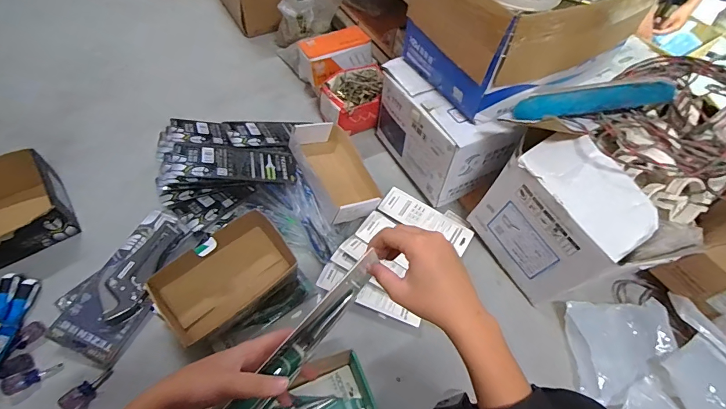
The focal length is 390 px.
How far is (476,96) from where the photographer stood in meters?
0.755

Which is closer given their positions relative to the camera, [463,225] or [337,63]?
[463,225]

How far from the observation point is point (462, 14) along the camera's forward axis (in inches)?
28.20

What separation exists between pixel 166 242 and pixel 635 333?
97.4 centimetres

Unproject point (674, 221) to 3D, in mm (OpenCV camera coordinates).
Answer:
(542, 30, 670)

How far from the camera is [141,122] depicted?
1.082m

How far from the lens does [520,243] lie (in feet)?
2.604

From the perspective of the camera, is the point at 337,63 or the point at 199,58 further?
the point at 199,58

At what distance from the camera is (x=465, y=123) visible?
0.817 metres

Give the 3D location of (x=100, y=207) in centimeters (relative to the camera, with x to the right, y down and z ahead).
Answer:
(-64.4, 0.6, 94.5)

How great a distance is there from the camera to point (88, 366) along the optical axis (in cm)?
66.2

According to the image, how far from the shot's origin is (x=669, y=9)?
4.356 feet

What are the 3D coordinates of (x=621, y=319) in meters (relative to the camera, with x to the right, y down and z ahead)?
(0.542, 0.242, 0.808)

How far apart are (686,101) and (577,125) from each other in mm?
226

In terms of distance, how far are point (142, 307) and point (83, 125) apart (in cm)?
61.8

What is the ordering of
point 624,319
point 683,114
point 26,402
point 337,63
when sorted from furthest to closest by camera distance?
point 337,63
point 624,319
point 683,114
point 26,402

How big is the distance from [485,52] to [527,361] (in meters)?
0.620

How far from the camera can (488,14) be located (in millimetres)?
664

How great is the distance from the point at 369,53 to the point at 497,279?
68.4cm

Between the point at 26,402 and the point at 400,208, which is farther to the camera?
the point at 400,208

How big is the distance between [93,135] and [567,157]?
1151 mm

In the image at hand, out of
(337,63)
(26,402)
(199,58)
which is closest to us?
(26,402)

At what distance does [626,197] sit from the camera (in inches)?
25.72
